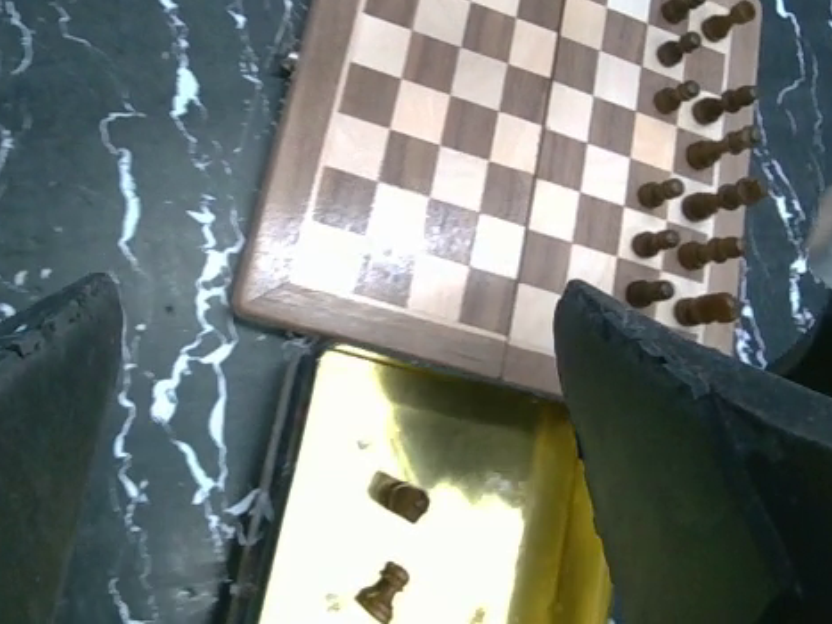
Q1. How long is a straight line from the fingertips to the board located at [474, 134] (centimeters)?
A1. 29.5 centimeters away.

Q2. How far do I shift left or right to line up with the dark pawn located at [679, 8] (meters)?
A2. About 0.209 meters right, I think.

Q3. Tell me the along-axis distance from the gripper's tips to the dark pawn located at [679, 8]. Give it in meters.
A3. 0.318 meters along the approach axis.

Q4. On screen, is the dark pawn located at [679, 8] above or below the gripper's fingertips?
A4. In the image, the dark pawn located at [679, 8] is above the gripper's fingertips.

